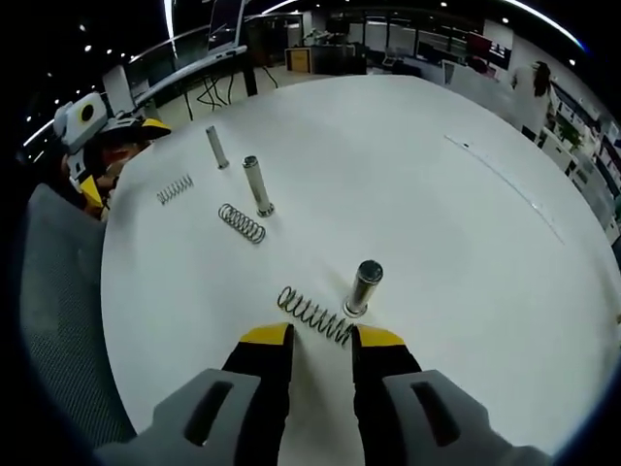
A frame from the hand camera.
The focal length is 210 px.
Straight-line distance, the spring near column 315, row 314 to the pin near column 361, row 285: 55mm.
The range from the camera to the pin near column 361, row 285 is 94mm.
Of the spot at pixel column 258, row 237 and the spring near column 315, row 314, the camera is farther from the spot at pixel column 258, row 237.
